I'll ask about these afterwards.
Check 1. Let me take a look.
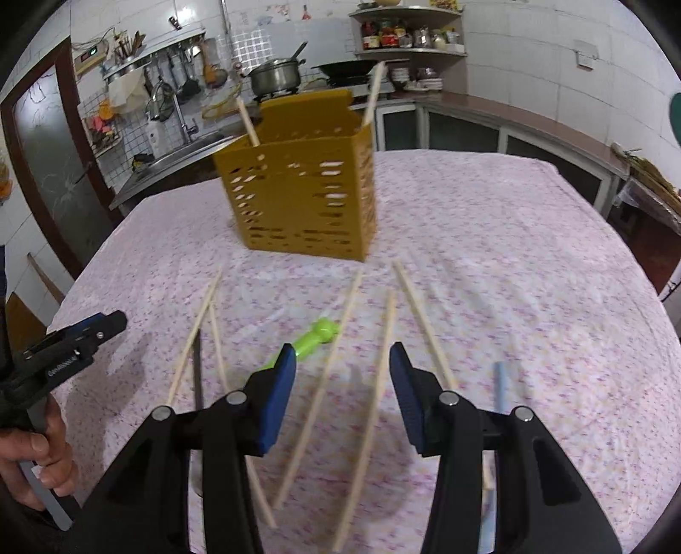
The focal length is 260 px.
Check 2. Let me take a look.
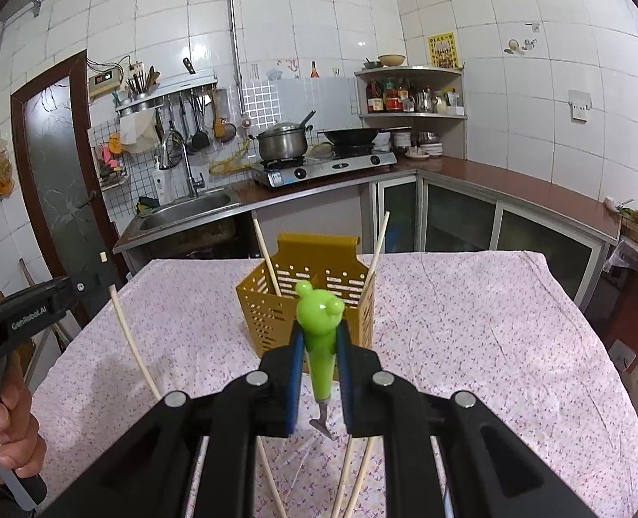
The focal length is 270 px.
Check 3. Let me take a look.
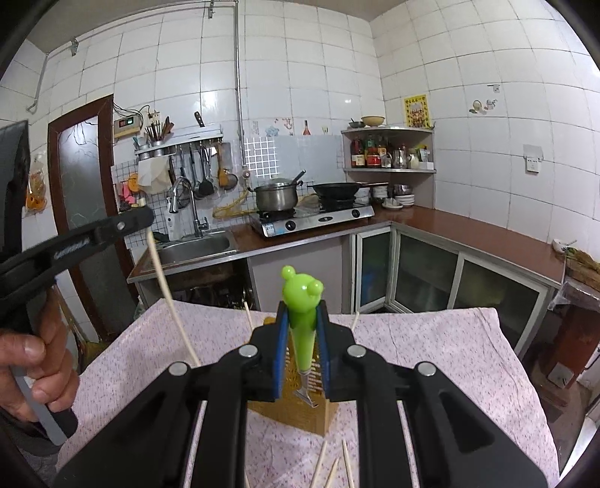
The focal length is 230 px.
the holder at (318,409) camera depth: 9.8 inches
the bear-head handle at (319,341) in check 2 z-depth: 4.2 inches
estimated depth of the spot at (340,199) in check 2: 51.0 inches
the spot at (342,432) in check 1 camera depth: 6.2 inches
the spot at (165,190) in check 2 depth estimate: 50.7 inches
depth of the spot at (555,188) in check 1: 13.7 inches
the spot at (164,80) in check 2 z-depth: 42.1 inches
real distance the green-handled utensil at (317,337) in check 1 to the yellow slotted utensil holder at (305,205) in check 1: 4.9 inches
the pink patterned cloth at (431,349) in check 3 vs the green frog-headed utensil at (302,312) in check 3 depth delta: 12.3 inches
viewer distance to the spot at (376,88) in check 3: 67.2 inches
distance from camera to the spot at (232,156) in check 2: 56.2 inches
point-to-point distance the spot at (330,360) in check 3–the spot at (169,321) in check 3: 25.8 inches
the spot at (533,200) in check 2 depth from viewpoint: 32.2 inches
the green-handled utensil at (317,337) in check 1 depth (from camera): 8.0 inches
